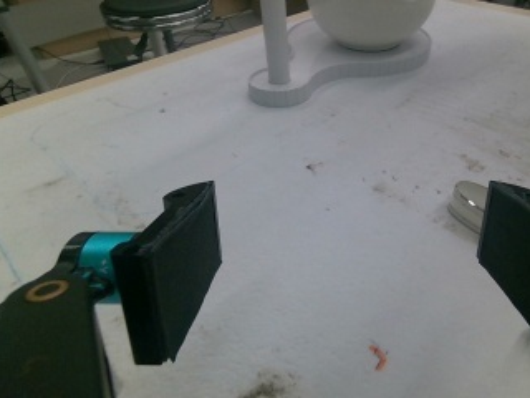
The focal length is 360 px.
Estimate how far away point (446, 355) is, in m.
0.157
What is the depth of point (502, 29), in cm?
48.4
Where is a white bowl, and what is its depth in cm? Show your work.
Position in the image: (370, 25)
Opposite edges: (318, 25), (421, 25)
Apparent span = 421 - 318 = 103 px
Real span: about 10.4 cm
Distance from the camera = focal length * real span / apparent span = 360 * 10.4 / 103 = 36.3 cm
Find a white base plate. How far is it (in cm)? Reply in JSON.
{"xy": [327, 62], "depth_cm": 35.8}
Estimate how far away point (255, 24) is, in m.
2.442
